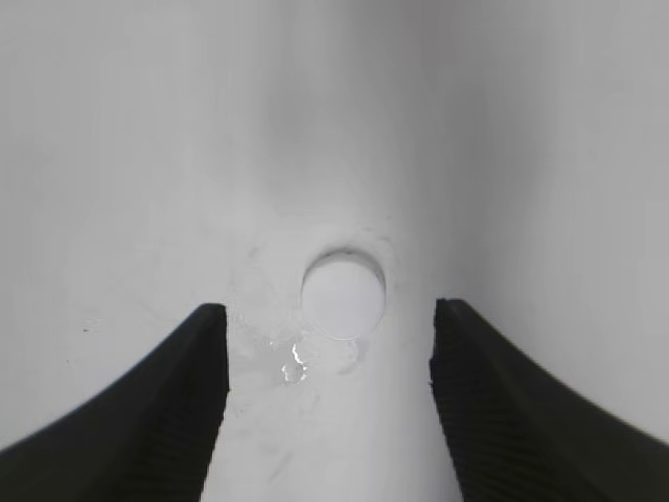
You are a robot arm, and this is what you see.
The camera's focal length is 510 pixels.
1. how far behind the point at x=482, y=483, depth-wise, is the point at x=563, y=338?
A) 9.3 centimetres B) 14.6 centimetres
B
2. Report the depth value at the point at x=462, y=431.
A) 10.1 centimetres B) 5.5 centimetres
A
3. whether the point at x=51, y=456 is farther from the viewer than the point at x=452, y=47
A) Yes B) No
B
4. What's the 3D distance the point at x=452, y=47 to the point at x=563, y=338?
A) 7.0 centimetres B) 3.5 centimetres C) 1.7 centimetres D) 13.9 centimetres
D
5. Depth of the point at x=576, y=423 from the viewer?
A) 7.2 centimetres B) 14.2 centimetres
A
